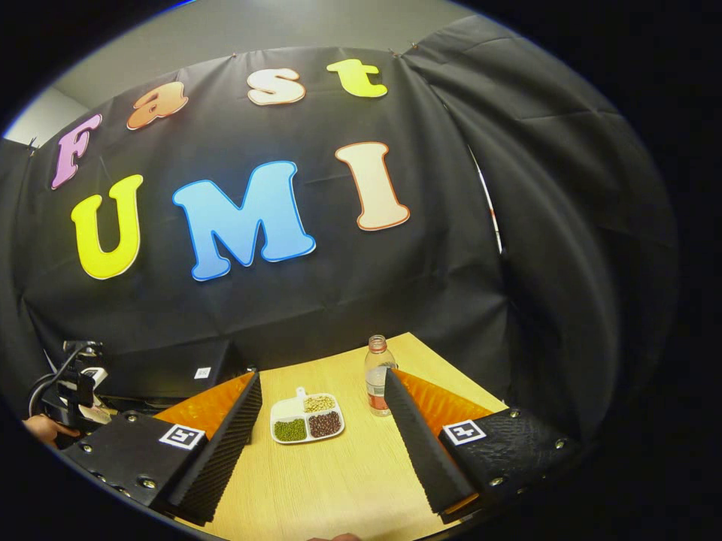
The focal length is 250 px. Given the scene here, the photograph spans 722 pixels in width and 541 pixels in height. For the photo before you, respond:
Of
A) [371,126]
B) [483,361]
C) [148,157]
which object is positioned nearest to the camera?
[148,157]

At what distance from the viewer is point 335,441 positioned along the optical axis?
14.13 inches

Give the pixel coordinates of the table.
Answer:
[332,481]

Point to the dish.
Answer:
(307, 421)

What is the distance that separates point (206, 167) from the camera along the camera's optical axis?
1.634ft

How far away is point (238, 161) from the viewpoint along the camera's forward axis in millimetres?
529

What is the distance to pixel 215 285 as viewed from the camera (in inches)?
21.96

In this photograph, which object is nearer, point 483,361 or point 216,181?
point 216,181

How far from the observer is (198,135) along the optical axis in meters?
0.469

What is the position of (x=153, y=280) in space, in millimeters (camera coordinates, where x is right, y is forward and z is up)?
(-569, 483, -29)

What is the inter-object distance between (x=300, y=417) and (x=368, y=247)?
53.1 centimetres

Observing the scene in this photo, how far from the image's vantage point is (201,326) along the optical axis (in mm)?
554

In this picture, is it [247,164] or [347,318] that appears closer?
[247,164]

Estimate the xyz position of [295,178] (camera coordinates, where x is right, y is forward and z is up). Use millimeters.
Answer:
(-166, 592, 285)

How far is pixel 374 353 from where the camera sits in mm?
397

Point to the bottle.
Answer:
[375, 383]

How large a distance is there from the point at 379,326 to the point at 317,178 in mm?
532

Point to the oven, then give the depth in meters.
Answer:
(174, 372), 0.348 meters

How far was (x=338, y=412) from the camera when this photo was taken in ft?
1.418

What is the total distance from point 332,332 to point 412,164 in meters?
0.645

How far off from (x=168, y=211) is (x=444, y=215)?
827 millimetres
